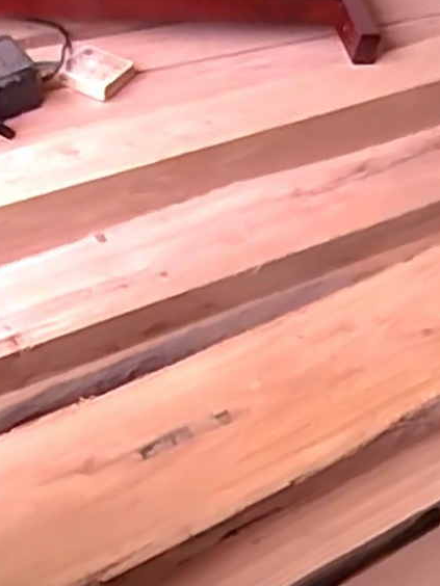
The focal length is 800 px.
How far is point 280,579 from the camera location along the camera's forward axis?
29.00 inches

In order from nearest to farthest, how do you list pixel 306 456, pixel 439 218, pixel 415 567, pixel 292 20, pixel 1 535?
pixel 1 535
pixel 306 456
pixel 415 567
pixel 439 218
pixel 292 20

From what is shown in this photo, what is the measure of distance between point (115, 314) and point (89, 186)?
12.75 inches

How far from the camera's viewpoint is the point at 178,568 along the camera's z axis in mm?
690

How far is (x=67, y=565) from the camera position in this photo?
656mm

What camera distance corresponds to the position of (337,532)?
2.519 ft

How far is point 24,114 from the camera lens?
3.960ft

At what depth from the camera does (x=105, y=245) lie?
890 mm

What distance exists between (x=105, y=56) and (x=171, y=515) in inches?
33.17

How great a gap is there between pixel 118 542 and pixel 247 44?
3.213 ft

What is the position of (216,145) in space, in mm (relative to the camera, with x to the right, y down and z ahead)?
(-5, -214, 1166)

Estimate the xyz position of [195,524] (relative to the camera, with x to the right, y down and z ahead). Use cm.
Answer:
(-2.2, 20.2, 69.4)

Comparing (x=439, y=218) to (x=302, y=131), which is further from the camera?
(x=302, y=131)

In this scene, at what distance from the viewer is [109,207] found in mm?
1115

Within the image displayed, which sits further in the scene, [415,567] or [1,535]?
[415,567]

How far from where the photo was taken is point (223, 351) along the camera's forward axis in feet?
2.666

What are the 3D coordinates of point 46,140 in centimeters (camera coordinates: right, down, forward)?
(-25.2, -22.1, 116.0)

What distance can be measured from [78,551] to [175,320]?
287 millimetres

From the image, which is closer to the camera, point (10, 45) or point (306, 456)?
point (306, 456)

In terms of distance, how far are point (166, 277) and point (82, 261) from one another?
3.77 inches

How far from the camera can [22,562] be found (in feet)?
2.140

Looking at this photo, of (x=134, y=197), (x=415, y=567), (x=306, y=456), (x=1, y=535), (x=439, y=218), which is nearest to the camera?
(x=1, y=535)

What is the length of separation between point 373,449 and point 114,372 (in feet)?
0.939
